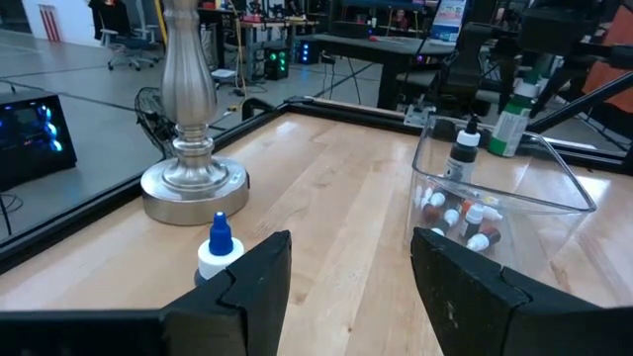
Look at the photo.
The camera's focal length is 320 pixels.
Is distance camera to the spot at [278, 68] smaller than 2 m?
no
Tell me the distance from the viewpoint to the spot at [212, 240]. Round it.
about 0.2 m
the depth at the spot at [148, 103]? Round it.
about 2.2 m
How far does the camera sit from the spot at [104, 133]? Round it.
about 2.7 m
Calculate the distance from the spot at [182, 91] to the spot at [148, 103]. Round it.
about 2.2 m
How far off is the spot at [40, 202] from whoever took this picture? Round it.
about 1.8 m
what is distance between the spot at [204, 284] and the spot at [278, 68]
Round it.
about 5.2 m
